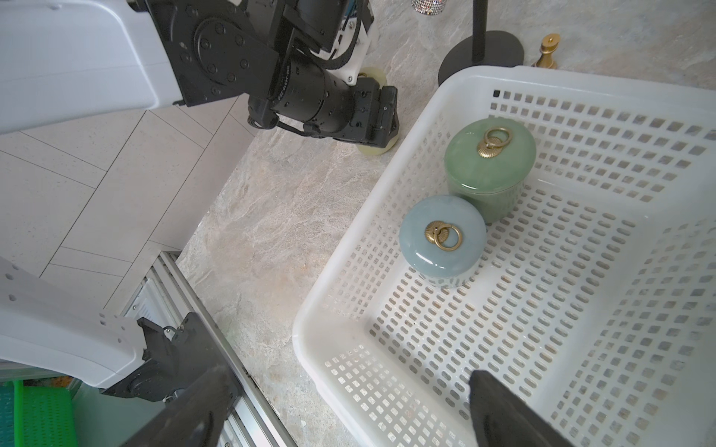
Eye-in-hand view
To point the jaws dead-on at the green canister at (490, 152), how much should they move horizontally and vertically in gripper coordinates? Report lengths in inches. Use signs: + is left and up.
[-5.3, 1.8]
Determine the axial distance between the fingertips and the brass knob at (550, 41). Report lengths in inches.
12.2
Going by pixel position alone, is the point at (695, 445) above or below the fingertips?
below
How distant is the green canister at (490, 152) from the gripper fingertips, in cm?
23.5
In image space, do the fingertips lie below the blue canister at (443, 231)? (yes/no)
yes
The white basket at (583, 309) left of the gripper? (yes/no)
no
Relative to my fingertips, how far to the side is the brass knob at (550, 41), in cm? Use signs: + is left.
-24.3
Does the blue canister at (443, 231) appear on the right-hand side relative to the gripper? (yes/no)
yes
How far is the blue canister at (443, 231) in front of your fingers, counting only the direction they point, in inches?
6.1
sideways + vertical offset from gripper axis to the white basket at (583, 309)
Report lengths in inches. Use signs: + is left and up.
[-9.3, -3.5]
